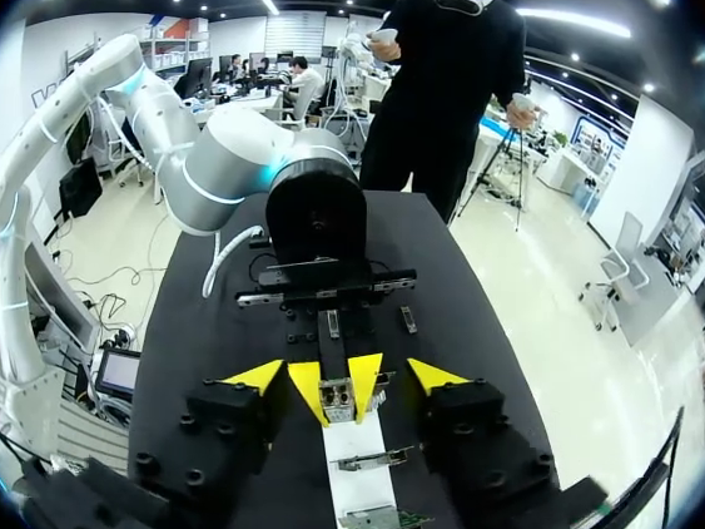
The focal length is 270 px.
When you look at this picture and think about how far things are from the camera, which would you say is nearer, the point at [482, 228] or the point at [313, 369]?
The point at [313, 369].
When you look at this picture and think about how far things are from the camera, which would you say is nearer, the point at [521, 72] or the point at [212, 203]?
The point at [212, 203].
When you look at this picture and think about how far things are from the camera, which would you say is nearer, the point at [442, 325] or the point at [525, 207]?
The point at [442, 325].
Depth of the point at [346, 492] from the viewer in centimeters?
About 24.5 centimeters.
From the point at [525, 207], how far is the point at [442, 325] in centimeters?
About 293.1 centimeters.
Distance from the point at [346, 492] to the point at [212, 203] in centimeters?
About 40.0 centimeters.
